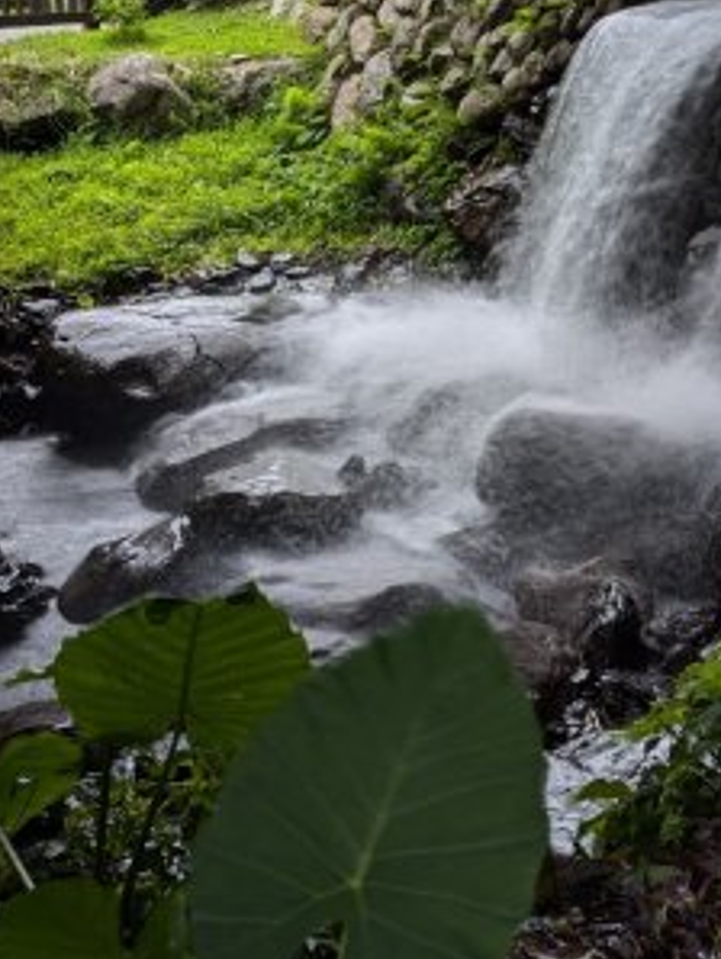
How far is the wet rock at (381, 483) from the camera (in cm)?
631.2
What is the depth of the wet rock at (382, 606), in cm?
509.8
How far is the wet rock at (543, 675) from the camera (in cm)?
455.9
